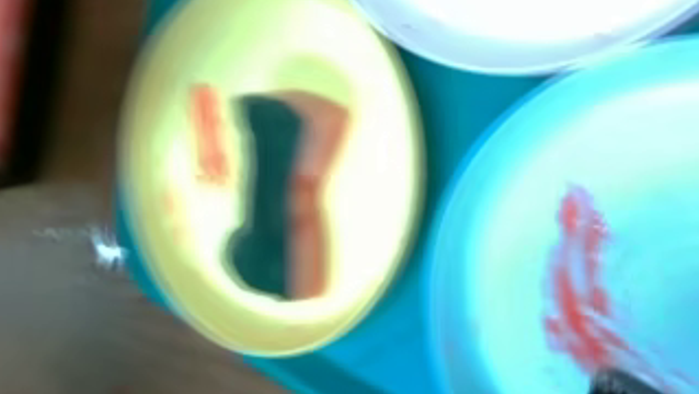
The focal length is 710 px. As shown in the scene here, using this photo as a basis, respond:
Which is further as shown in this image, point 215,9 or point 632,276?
point 215,9

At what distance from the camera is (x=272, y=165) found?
13.43 inches

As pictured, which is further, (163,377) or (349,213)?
(163,377)

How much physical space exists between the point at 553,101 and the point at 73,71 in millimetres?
318

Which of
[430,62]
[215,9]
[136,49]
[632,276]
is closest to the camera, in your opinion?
[632,276]

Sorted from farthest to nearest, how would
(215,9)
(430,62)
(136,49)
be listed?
(136,49)
(215,9)
(430,62)

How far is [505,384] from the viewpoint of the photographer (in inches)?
11.43

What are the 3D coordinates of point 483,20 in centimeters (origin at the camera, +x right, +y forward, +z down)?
(5.0, 27.9, -6.8)

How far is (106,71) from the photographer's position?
1.398 ft

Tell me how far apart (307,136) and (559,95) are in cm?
12.0

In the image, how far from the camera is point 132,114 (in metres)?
0.388

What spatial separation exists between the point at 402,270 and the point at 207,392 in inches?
5.81

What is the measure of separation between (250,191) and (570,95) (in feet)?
0.524

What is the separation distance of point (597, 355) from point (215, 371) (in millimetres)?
200

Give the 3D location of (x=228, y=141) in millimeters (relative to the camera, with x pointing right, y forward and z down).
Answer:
(-63, 364, -29)

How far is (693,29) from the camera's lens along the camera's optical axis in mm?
246

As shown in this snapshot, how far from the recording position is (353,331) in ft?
1.089

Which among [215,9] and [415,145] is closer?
[415,145]

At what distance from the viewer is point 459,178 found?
275mm

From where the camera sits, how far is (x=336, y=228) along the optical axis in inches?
12.96

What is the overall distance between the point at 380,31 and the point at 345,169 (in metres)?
0.064

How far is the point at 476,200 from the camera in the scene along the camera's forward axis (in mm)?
278

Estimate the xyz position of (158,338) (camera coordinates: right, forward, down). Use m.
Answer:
(-0.112, 0.411, 0.083)
